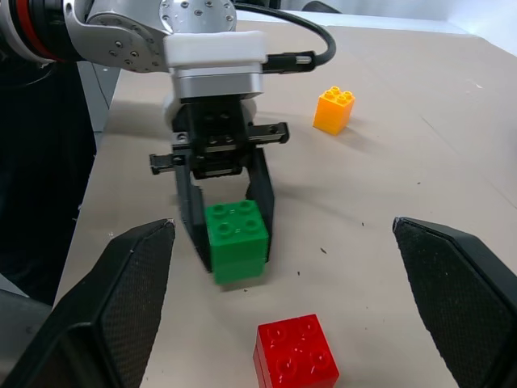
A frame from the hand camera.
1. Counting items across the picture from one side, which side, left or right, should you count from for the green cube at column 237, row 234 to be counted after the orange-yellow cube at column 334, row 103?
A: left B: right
B
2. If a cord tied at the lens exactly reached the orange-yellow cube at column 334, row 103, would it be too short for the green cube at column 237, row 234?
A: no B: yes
A
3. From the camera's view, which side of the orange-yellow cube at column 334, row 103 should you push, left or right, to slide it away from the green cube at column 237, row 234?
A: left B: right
A
